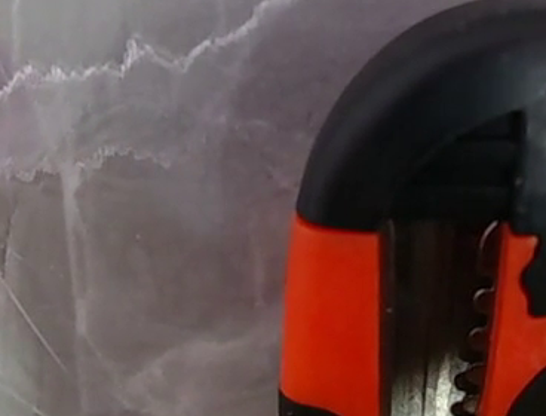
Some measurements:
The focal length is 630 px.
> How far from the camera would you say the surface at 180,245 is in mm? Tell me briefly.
Roughly 85 millimeters from the viewpoint.
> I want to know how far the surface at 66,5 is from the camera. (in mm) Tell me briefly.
Roughly 76 millimeters from the viewpoint.
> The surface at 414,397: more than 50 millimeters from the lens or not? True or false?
True.
